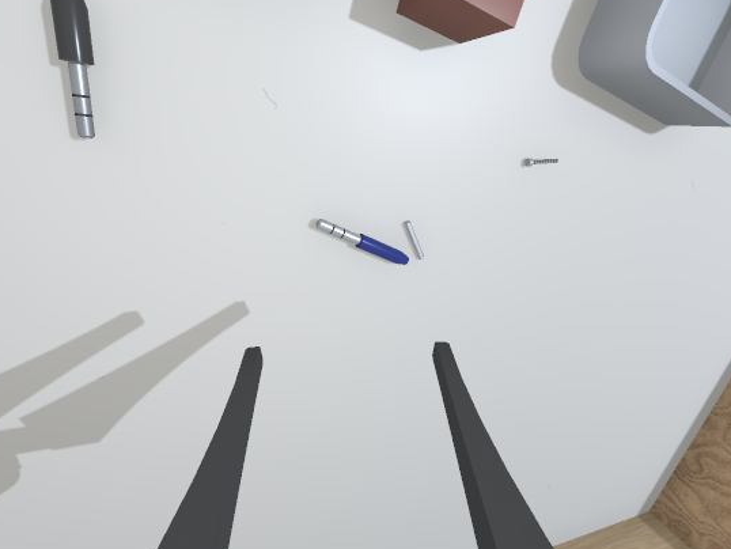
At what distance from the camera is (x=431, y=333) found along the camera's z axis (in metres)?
0.287

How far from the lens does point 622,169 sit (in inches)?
11.58

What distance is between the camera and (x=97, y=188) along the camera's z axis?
16.6cm

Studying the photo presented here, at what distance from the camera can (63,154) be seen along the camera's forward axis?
156 mm

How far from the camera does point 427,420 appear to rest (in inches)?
12.90

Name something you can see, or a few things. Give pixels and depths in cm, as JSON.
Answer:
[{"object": "plug", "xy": [364, 242], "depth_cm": 22.2}, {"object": "bolt", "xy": [531, 162], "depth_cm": 25.0}, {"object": "tray", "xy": [696, 31], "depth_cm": 26.2}]

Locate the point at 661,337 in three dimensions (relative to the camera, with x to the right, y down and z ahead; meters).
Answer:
(0.338, 0.072, 0.424)

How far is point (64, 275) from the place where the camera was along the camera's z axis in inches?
6.91

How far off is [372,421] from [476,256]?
16.0cm

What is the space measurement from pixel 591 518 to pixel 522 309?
46.2 centimetres

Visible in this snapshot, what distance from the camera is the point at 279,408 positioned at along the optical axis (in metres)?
0.260

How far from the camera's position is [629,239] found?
1.092ft

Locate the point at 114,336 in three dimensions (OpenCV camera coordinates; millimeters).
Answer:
(-142, 35, 197)

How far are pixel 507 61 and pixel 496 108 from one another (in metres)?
0.026
